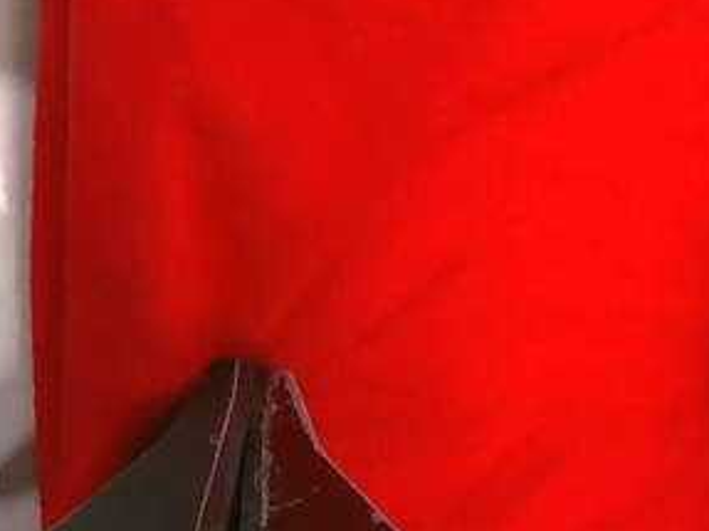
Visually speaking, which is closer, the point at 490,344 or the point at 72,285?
the point at 72,285

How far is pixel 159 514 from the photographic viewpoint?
0.289 feet

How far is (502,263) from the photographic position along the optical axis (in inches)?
6.67

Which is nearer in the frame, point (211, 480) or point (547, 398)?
point (211, 480)

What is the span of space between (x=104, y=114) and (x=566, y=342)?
0.103 m

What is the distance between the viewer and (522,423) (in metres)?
0.185

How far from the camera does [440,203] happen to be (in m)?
0.157

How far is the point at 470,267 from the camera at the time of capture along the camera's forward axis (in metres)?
0.165

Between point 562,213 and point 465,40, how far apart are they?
41 mm

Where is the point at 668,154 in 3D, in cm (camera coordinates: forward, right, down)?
(18.6, 6.0, -2.1)

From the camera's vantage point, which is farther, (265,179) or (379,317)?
(379,317)

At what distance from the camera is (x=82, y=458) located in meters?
0.133

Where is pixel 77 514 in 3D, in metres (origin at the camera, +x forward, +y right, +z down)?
(0.088, -0.026, 0.023)

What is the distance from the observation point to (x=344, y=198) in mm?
145

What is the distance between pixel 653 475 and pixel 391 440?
0.255 feet

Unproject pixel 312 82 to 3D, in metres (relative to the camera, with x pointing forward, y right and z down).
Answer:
(0.136, -0.006, -0.026)

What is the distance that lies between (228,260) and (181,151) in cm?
1.8

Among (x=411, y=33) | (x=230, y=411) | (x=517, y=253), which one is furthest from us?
(x=517, y=253)

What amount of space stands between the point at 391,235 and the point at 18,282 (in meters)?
0.057

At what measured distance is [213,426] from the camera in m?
0.115

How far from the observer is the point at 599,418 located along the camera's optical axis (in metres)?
0.199

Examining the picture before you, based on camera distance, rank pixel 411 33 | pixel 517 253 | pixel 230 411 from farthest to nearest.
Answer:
1. pixel 517 253
2. pixel 411 33
3. pixel 230 411
